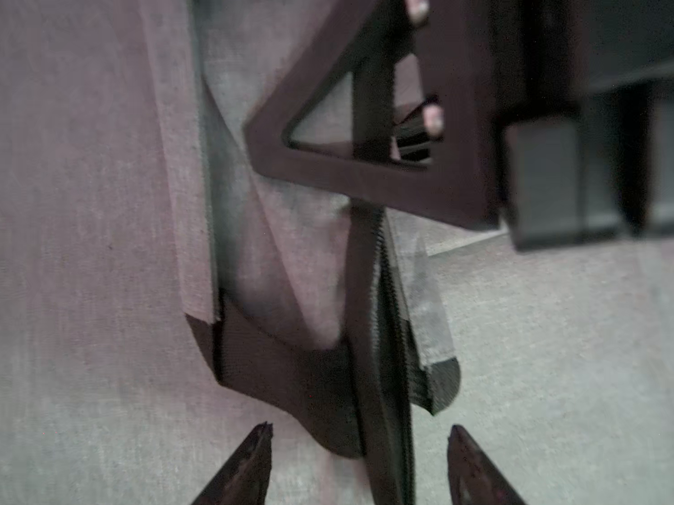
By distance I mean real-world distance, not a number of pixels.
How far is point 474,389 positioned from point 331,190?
13.9 cm

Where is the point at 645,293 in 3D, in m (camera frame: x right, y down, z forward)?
(0.180, 0.022, 0.159)

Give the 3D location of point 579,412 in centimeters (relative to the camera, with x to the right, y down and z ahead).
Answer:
(13.8, 8.5, 15.7)

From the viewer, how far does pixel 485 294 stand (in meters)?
0.16

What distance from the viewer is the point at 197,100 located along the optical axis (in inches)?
4.18

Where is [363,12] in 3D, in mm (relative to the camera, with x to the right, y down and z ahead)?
(6, -50, 69)

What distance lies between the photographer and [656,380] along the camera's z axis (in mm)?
156

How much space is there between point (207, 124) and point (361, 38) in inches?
2.55

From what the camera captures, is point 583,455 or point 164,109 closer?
point 164,109

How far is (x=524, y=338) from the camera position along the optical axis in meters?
0.16

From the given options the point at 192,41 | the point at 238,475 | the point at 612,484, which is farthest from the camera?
the point at 612,484

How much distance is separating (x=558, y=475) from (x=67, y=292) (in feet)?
0.87

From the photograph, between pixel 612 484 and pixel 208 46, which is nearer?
pixel 208 46

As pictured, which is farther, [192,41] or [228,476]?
[192,41]

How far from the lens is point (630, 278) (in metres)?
0.16

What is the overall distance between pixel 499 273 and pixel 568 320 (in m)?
0.05

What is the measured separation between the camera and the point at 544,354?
0.16 m

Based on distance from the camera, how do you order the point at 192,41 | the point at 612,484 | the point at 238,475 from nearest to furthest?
the point at 238,475 → the point at 192,41 → the point at 612,484

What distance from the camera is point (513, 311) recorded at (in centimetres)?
16.1

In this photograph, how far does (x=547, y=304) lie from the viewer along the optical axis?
16.0cm

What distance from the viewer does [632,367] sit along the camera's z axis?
0.16 meters

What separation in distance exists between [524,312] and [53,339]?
234 mm

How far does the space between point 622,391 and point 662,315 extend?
48mm
